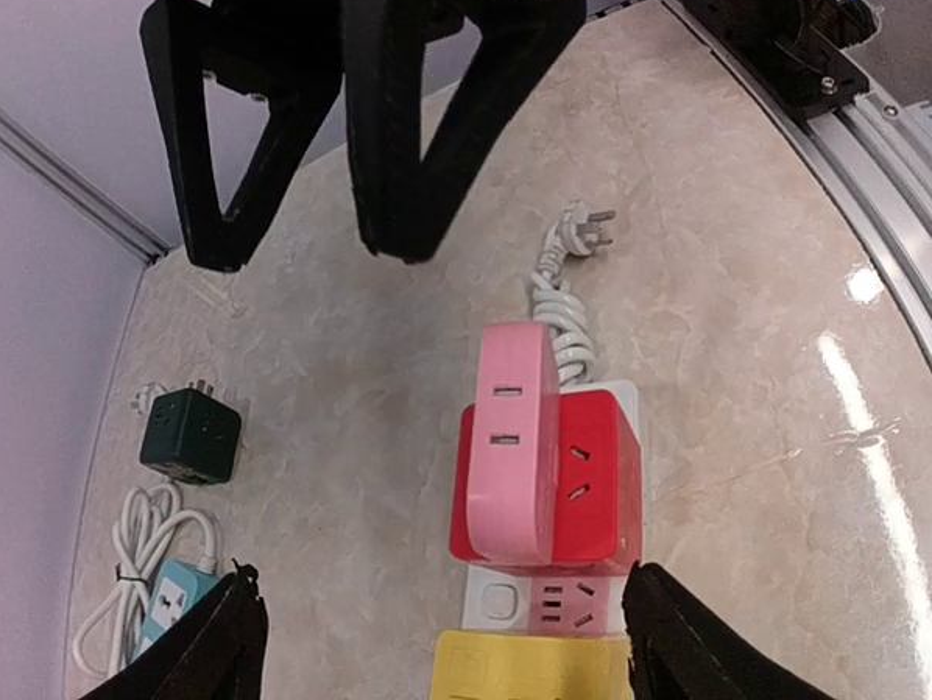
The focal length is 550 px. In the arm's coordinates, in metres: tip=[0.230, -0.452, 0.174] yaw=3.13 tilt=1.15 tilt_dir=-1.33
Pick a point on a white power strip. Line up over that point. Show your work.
White power strip: pixel (546, 597)
Spot straight below the gripper: (627, 626)
Error right in the image: about -0.027 m
Error up in the image: about 0.016 m
Image right, in the arm's axes = (cos(yaw), sin(yaw)) = (cos(3.13), sin(3.13)) = (-1.000, 0.012)
Image up, in the arm's axes = (-sin(yaw), cos(yaw)) = (-0.012, -1.000)
Move = error right * image right + error up * image up = -0.027 * (-1.000, 0.012) + 0.016 * (-0.012, -1.000) = (0.027, -0.016) m
Goal = tip + move = (0.230, -0.452) + (0.027, -0.016) = (0.257, -0.468) m
Distance to move = sqrt(0.027^2 + (-0.016)^2) = 0.031 m
Lined up before moving (within 0.02 m)? 0.031 >= 0.02, so no
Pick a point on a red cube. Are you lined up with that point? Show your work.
Red cube: pixel (597, 484)
Spot straight below the gripper: (627, 626)
Error right in the image: about 0.015 m, after correcting for the viewing angle (in raw pixels, the point is left of the landing spot)
Error up in the image: about 0.042 m
Image right, in the arm's axes = (cos(yaw), sin(yaw)) = (cos(3.13), sin(3.13)) = (-1.000, 0.012)
Image up, in the arm's axes = (-sin(yaw), cos(yaw)) = (-0.012, -1.000)
Move = error right * image right + error up * image up = 0.015 * (-1.000, 0.012) + 0.042 * (-0.012, -1.000) = (-0.016, -0.042) m
Goal = tip + move = (0.230, -0.452) + (-0.016, -0.042) = (0.214, -0.494) m
Distance to move = sqrt((-0.016)^2 + (-0.042)^2) = 0.045 m
Lined up (within 0.02 m)? 0.045 >= 0.02, so no
